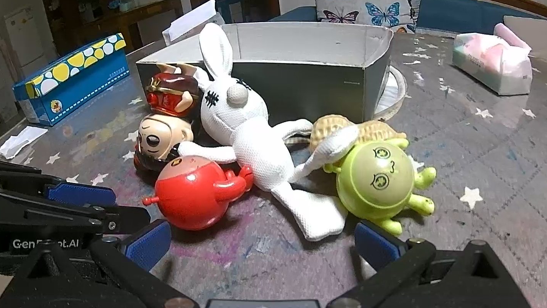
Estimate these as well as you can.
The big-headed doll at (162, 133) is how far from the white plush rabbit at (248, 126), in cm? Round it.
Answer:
My estimate is 7 centimeters.
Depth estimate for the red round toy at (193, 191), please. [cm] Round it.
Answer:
It's roughly 17 centimeters from the lens.
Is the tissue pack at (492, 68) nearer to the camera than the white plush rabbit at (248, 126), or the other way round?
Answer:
Looks like the white plush rabbit.
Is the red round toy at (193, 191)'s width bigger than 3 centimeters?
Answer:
yes
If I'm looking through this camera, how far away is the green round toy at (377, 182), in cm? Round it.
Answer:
Estimated at 16 centimeters.
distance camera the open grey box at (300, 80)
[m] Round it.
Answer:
Roughly 0.23 meters.
